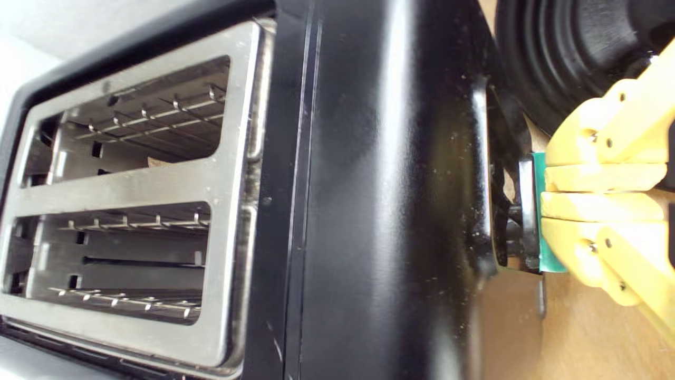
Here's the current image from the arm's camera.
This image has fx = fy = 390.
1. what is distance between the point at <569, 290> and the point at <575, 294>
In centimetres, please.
0.5 cm
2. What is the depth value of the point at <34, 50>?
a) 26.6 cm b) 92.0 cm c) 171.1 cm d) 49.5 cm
d)
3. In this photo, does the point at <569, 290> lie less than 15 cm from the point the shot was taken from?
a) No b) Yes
a)
